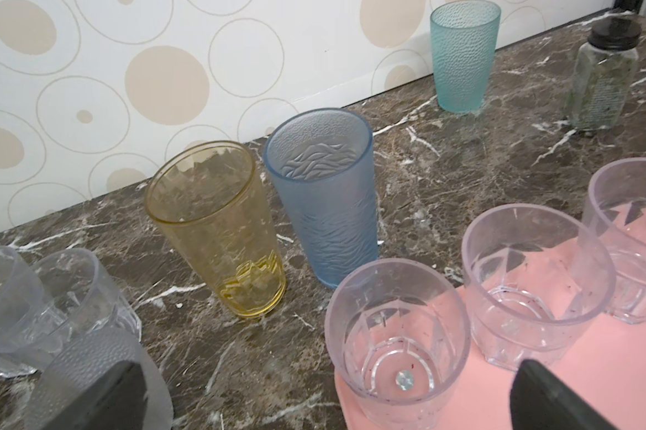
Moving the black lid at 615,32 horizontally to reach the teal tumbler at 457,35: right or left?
left
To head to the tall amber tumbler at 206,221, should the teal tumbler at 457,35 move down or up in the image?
down
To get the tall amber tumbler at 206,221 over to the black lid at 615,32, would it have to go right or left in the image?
right
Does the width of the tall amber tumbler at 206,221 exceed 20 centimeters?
no
